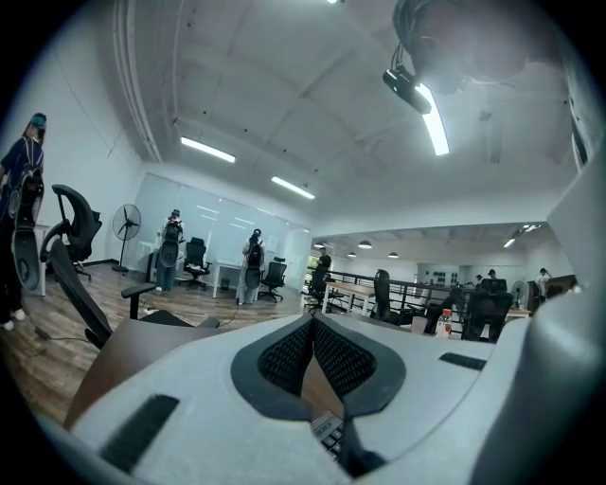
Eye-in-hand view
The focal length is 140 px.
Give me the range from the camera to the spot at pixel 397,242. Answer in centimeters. 595.7 cm
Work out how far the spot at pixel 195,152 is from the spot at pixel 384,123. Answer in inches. 185.3 in
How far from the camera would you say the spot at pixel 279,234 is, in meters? 4.500 m
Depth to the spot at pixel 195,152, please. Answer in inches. 118.3 in
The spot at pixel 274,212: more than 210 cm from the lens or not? Yes
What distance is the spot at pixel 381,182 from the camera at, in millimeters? 3454 mm
